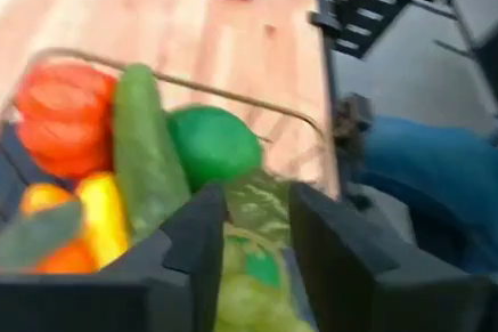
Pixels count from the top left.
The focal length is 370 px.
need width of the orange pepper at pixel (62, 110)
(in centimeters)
5.4 centimeters
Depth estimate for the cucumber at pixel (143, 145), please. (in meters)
0.214 meters
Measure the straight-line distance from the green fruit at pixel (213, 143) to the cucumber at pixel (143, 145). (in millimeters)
53 millimeters
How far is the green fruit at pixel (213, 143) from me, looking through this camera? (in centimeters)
24.9 centimeters
